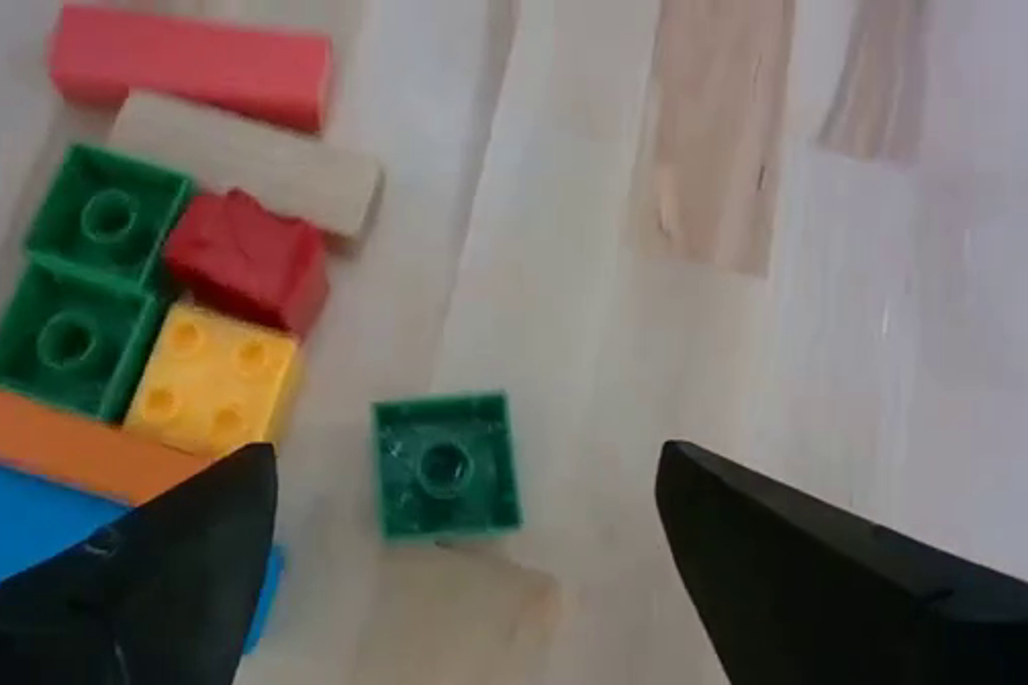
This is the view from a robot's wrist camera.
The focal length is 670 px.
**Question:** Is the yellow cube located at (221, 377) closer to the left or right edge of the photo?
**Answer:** left

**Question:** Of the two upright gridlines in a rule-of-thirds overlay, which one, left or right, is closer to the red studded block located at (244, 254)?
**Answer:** left

